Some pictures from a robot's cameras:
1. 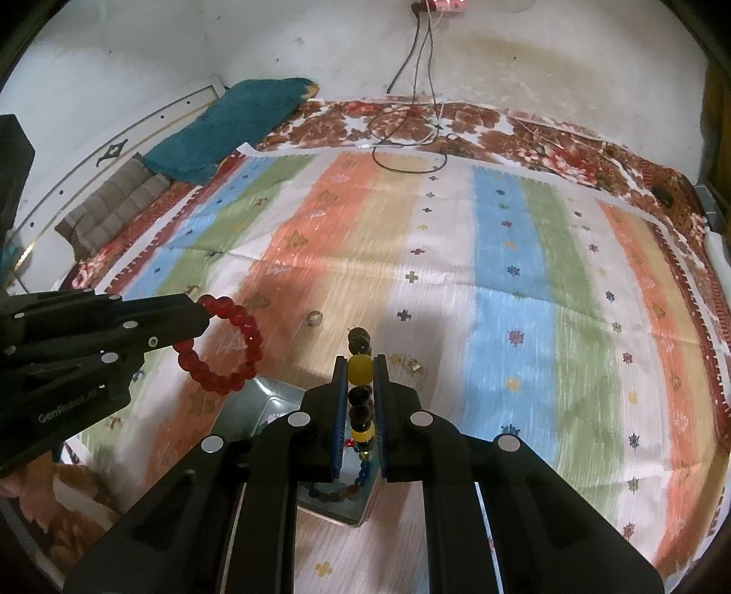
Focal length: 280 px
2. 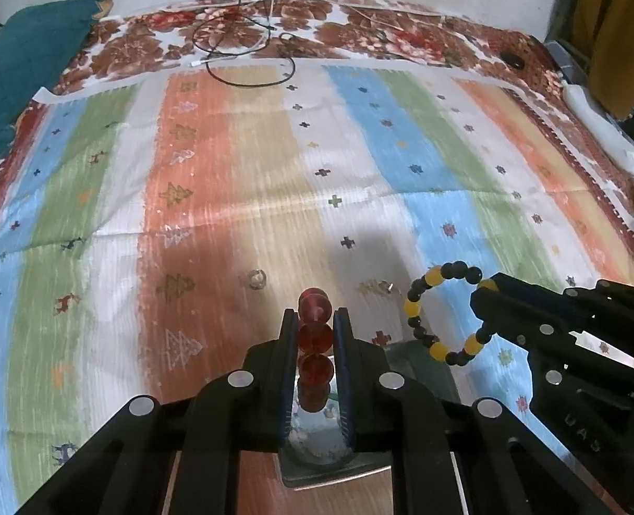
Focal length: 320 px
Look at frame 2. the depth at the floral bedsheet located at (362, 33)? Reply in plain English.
Around 718 mm.

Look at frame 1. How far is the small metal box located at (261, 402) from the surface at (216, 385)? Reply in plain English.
roughly 117 mm

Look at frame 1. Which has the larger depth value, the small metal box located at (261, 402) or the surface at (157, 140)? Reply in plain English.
Farther: the surface at (157, 140)

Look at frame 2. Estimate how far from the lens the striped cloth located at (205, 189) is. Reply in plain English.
Roughly 384 mm from the viewpoint.

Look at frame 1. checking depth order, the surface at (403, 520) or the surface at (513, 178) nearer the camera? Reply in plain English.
The surface at (403, 520) is the nearer one.

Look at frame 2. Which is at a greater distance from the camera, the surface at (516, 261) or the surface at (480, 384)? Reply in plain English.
The surface at (516, 261), I'd say.

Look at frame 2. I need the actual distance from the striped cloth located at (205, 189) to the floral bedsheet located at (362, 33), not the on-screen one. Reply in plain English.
My estimate is 679 mm.

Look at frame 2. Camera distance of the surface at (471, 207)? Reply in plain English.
It's about 421 mm away.

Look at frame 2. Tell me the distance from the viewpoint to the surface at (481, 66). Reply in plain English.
That's 757 mm.

